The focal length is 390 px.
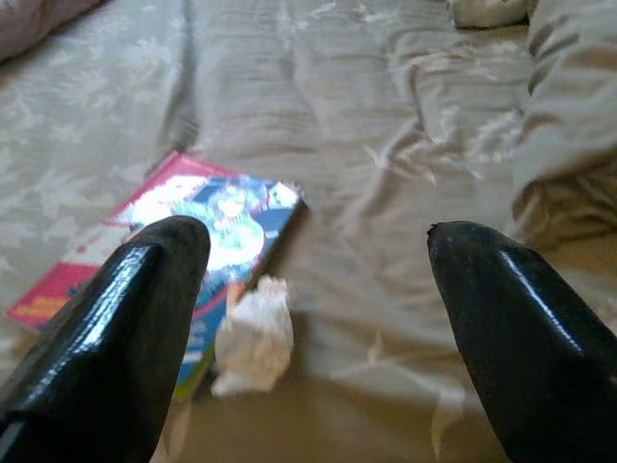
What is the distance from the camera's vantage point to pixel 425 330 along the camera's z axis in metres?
0.266

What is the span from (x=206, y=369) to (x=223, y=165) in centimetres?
19.3

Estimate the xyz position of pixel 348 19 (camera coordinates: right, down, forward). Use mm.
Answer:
(53, -318, 574)

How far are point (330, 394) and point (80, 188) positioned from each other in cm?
27.3

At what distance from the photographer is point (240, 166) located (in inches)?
14.16

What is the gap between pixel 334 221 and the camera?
32.6 cm

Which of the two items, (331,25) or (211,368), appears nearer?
(211,368)

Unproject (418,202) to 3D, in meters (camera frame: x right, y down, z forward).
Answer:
(0.095, -0.025, 0.345)

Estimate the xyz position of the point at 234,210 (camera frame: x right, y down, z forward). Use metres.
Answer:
(-0.063, -0.016, 0.309)

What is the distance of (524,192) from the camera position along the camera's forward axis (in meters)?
0.312

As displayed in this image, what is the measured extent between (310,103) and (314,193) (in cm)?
14.5

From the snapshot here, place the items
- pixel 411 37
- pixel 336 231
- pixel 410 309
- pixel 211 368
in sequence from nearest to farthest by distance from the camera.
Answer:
pixel 211 368 < pixel 410 309 < pixel 336 231 < pixel 411 37

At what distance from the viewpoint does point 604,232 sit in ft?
1.060

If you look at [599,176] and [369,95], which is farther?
[369,95]

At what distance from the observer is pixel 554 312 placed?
6.0 centimetres

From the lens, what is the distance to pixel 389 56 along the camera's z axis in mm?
515

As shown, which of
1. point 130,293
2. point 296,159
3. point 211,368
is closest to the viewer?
point 130,293

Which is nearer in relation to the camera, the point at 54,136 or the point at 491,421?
the point at 491,421

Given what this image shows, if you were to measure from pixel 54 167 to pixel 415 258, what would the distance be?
0.334 m

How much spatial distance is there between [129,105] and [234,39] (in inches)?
7.45

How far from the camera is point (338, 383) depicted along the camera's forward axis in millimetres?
240

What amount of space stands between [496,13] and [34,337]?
26.31 inches

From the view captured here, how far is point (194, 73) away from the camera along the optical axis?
457 mm
